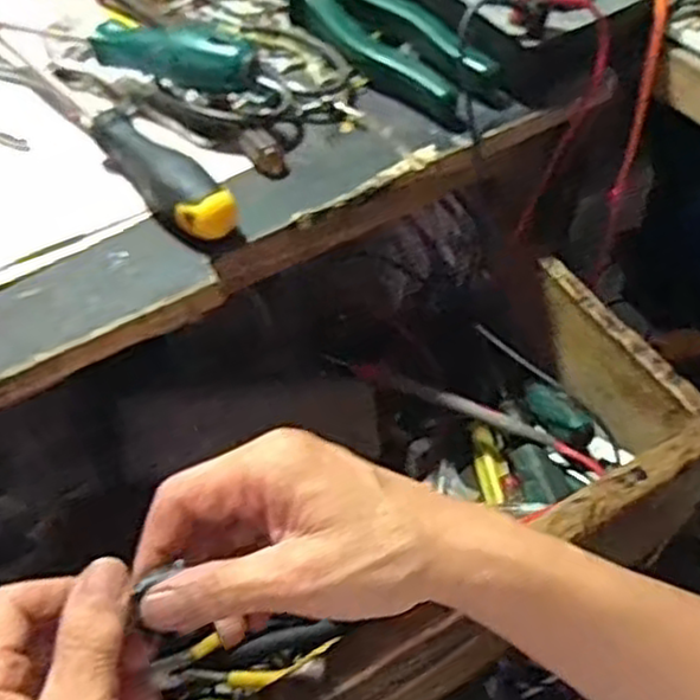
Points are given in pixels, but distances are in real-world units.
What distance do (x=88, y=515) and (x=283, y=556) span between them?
0.223m

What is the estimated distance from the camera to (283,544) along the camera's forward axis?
1.089 ft

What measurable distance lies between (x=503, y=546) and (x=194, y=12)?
37.6 cm

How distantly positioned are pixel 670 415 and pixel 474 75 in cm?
21.4

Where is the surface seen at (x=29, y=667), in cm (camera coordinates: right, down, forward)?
(-11.6, 11.6, 30.9)

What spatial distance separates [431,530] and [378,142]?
0.719ft

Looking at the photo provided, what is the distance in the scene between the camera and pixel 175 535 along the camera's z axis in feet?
1.120

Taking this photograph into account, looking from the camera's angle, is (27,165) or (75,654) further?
(27,165)

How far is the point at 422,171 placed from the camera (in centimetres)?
44.3

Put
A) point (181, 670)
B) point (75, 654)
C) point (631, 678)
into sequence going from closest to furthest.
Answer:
point (75, 654) → point (631, 678) → point (181, 670)

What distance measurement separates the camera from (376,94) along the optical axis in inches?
18.94

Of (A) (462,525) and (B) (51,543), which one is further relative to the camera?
(B) (51,543)

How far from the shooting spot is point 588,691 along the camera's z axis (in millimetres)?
347

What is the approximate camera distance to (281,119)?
1.513 ft

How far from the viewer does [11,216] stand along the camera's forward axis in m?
0.421

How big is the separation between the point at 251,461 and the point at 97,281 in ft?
0.403

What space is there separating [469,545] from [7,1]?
16.44 inches

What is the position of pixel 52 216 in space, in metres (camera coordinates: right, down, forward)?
(-0.144, -0.065, 0.421)

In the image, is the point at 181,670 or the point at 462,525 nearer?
the point at 462,525

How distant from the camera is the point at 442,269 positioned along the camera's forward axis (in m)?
0.552

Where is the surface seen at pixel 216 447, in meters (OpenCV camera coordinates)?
(-0.085, 0.063, 0.543)

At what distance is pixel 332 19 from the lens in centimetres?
49.2

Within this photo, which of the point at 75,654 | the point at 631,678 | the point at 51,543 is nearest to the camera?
the point at 75,654
